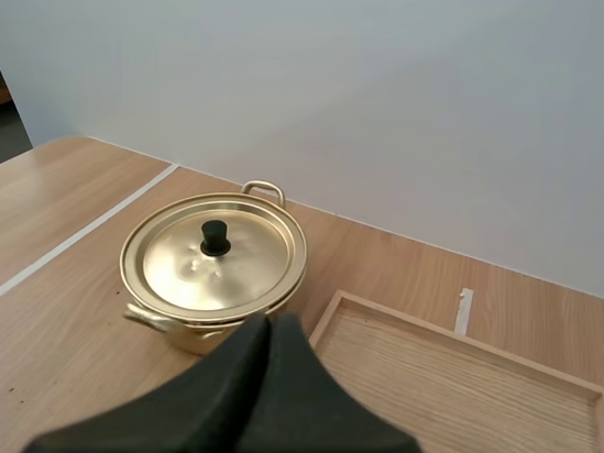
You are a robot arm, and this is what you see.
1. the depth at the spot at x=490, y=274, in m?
0.504m
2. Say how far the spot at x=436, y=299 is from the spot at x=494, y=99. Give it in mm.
219mm
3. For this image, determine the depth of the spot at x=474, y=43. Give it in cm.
38.9cm
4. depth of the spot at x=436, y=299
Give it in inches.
18.4in
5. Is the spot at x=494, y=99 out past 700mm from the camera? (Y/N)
N
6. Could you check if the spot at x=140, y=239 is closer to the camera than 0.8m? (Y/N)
Y
